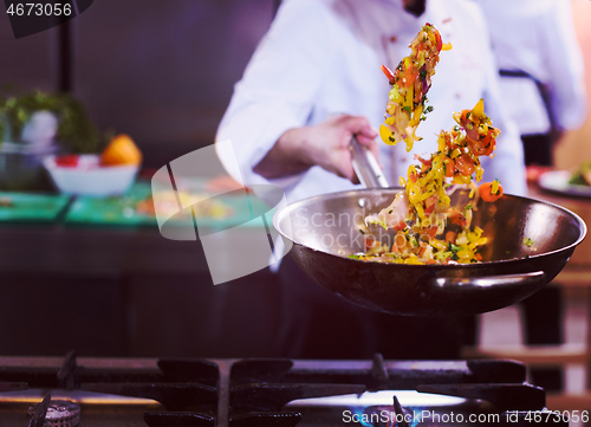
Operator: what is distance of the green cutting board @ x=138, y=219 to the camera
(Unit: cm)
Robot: 167.8 cm
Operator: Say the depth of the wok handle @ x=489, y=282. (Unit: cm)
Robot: 89.2 cm
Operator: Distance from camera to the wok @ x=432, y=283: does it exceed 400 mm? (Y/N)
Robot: Y
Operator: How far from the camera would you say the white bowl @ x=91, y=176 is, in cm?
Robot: 173.9 cm
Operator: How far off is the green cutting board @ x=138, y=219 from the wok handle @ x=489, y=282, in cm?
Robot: 93.6 cm
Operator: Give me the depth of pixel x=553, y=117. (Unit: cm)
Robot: 186.5 cm
